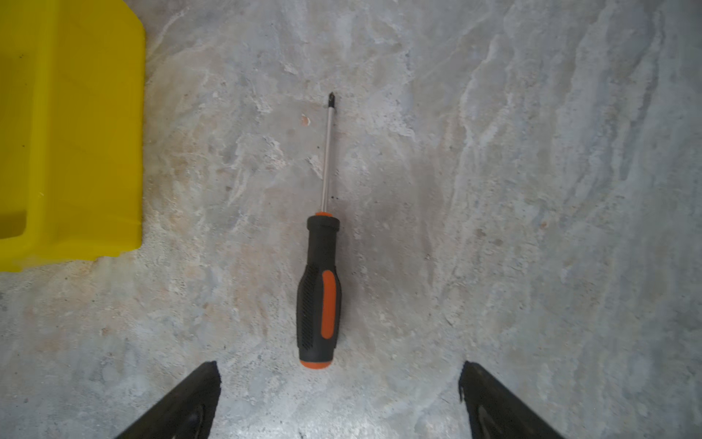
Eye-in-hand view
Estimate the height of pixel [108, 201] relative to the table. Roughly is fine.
33 millimetres
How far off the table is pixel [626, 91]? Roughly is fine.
0 millimetres
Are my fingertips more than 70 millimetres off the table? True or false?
true
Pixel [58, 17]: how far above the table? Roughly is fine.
77 millimetres
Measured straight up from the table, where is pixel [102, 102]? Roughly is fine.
43 millimetres
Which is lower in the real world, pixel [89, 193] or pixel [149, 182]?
pixel [149, 182]
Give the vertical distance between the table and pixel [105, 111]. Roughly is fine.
40 millimetres
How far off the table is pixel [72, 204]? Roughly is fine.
58 millimetres
